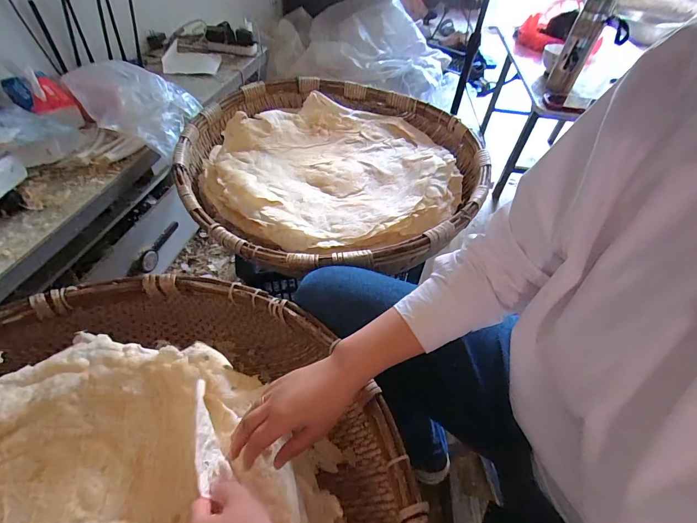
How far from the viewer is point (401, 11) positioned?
6.724ft

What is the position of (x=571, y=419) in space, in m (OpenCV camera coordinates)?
(0.179, 0.127, 0.269)

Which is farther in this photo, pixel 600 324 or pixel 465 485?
pixel 465 485

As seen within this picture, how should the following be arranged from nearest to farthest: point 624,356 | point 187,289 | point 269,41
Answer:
point 624,356, point 187,289, point 269,41

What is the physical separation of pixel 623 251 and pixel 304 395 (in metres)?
0.315

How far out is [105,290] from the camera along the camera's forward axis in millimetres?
504

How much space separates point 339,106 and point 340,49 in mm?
680

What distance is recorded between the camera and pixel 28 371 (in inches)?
16.72

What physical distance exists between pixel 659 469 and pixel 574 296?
12.0 cm

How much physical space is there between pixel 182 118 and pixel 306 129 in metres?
0.304

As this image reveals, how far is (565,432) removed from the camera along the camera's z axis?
0.905 feet

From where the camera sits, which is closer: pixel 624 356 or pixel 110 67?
pixel 624 356

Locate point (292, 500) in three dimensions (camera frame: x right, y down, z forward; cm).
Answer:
(-6.2, 26.6, 37.2)

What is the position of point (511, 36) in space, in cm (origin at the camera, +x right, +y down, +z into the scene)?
(70.7, -97.8, 145.2)

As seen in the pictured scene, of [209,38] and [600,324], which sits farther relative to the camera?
[209,38]

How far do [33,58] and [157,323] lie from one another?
0.682m

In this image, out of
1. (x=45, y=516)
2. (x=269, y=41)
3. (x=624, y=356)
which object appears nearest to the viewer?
(x=624, y=356)

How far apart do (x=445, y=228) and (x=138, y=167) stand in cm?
69.3

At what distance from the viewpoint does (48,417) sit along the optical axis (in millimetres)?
411

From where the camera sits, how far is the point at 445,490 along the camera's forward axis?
709 mm

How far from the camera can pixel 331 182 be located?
0.745 m

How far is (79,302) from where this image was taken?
49.8 cm

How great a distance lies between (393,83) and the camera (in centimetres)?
172.1
